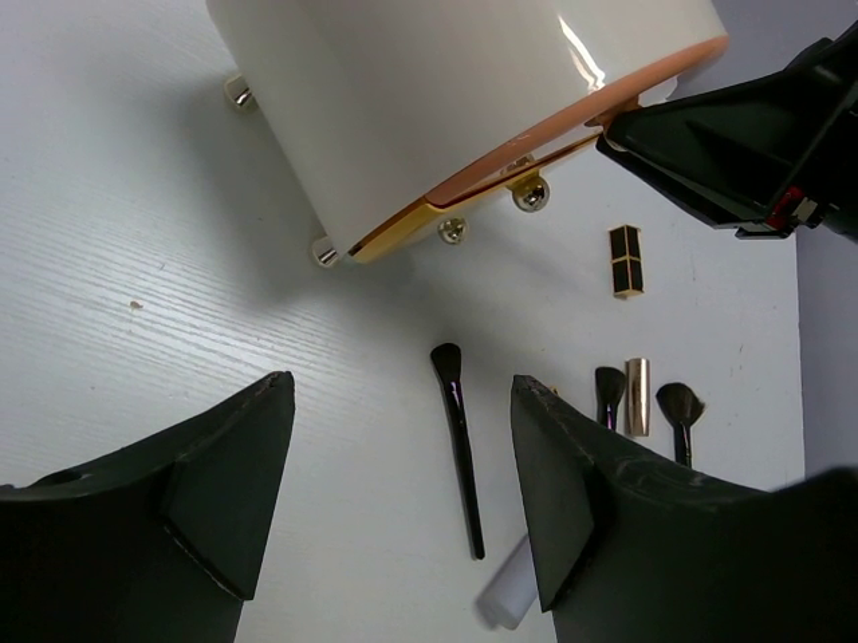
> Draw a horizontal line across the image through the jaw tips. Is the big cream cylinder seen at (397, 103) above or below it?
Above.
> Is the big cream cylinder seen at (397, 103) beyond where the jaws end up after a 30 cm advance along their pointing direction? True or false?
False.
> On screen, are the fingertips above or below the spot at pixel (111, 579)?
Above.
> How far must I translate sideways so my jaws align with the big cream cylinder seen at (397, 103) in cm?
0.5 to the left
